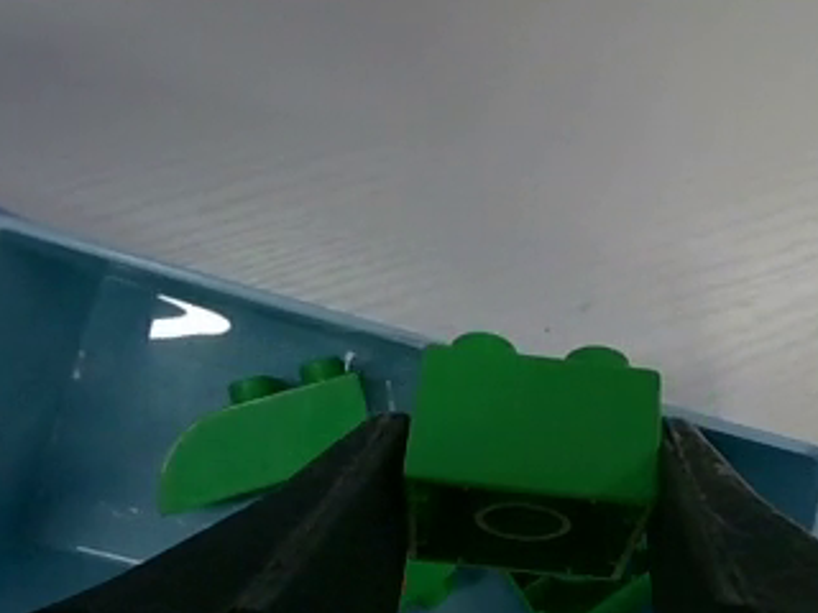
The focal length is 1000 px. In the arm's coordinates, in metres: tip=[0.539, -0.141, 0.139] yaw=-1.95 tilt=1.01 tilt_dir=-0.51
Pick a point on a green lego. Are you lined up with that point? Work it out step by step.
Green lego: at (532, 450)
Going straight down, the gripper lands at: (523, 438)
Gap right in the picture ≈ -0.003 m
Gap up in the picture ≈ -0.001 m
Picture right, in the arm's axes = (cos(yaw), sin(yaw)) = (cos(-1.95), sin(-1.95)) = (-0.370, -0.929)
Picture up, in the arm's axes = (-sin(yaw), cos(yaw)) = (0.929, -0.370)
Move = gap right × picture right + gap up × picture up = -0.003 × (-0.370, -0.929) + (-0.001) × (0.929, -0.370) = (0.000, 0.003) m
Goal = tip + move = (0.539, -0.141) + (0.000, 0.003) = (0.539, -0.138) m
Distance to move = √(0.000² + 0.003²) = 0.003 m
Lined up (within 0.02 m)? 0.003 < 0.02, so yes
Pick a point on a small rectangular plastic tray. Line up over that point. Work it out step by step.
Small rectangular plastic tray: at (90, 353)
Going straight down, the gripper lands at: (523, 438)
Gap right in the picture ≈ -0.088 m
Gap up in the picture ≈ 0.021 m
Picture right, in the arm's axes = (cos(yaw), sin(yaw)) = (cos(-1.95), sin(-1.95)) = (-0.370, -0.929)
Picture up, in the arm's axes = (-sin(yaw), cos(yaw)) = (0.929, -0.370)
Move = gap right × picture right + gap up × picture up = -0.088 × (-0.370, -0.929) + 0.021 × (0.929, -0.370) = (0.052, 0.074) m
Goal = tip + move = (0.539, -0.141) + (0.052, 0.074) = (0.591, -0.067) m
Distance to move = √(0.052² + 0.074²) = 0.090 m
Lined up to begin with (within 0.02 m)? 0.090 ≥ 0.02, so no
